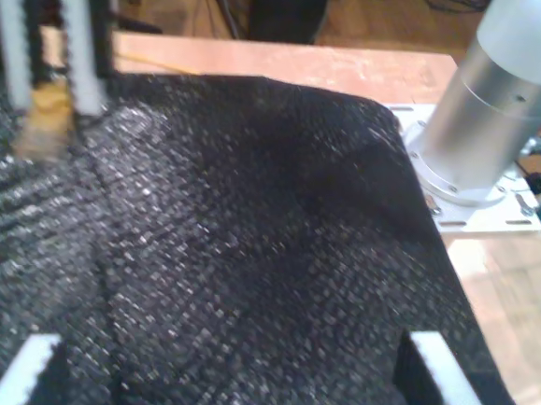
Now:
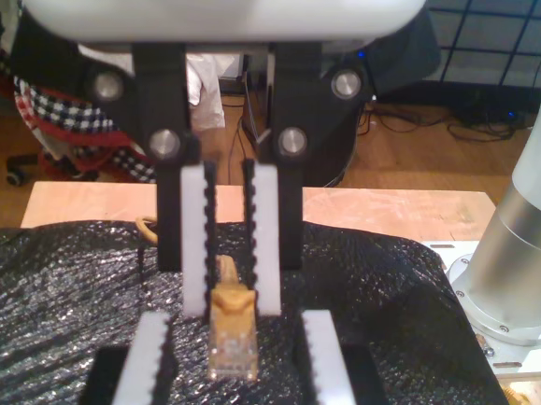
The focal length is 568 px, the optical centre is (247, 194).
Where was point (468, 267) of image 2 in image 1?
[424, 129]
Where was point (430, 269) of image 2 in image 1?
[385, 128]
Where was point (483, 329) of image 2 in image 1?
[432, 190]
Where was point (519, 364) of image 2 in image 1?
[464, 223]
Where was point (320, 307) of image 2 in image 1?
[272, 162]
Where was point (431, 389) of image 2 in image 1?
[374, 241]
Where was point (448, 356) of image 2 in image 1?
[393, 212]
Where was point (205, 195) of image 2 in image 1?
moved
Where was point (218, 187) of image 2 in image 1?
[172, 39]
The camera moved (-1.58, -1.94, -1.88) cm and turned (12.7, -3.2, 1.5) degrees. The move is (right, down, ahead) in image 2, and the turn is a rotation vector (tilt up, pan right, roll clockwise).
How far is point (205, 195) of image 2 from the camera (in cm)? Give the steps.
Same point in image 1: it moved, so can't triangulate
Depth by eye ≈ 14.1 cm
